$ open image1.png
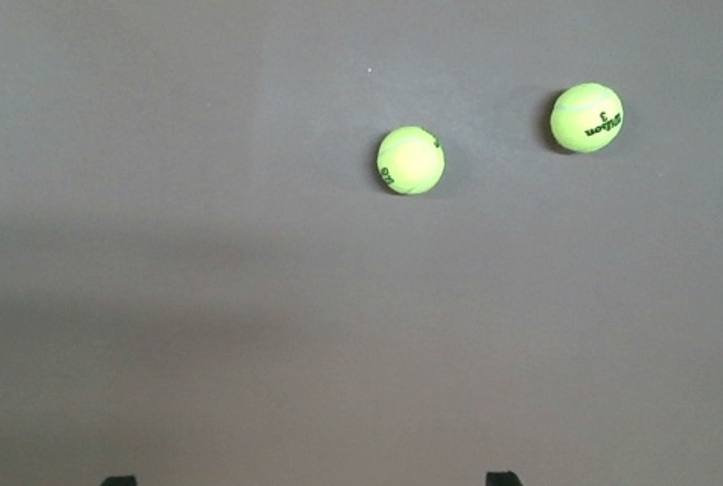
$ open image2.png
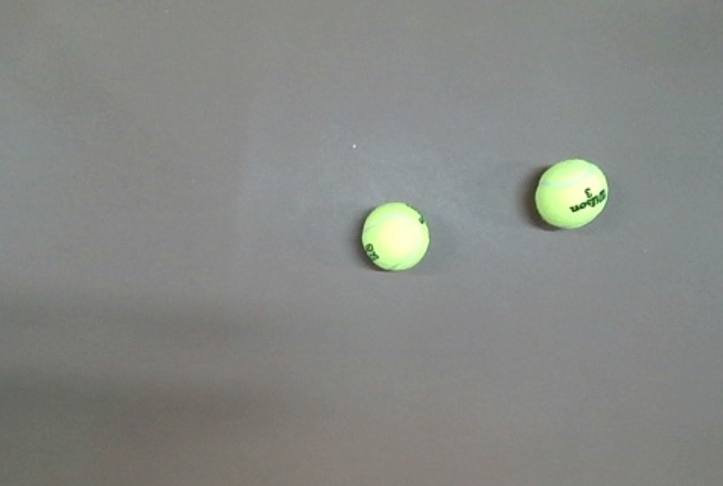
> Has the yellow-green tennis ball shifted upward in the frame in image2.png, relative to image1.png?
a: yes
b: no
b
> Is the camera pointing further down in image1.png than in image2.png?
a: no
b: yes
b
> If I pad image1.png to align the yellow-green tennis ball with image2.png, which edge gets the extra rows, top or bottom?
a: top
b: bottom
a
